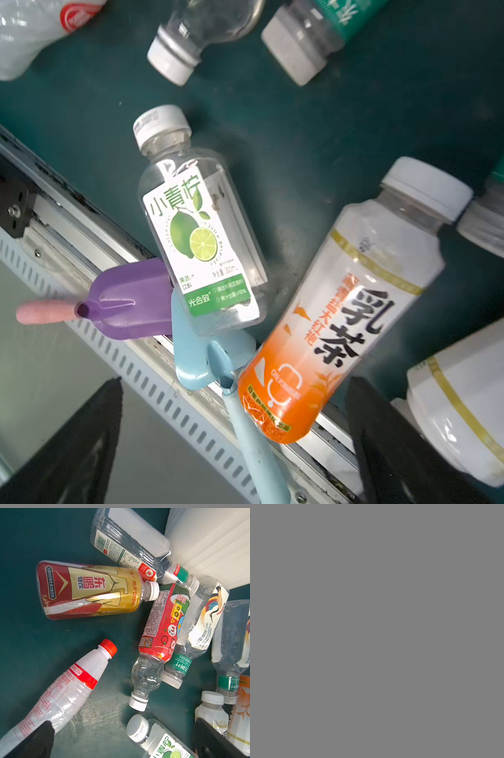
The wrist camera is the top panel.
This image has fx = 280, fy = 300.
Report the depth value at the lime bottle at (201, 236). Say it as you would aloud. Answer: eight inches
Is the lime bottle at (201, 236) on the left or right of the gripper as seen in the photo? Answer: left
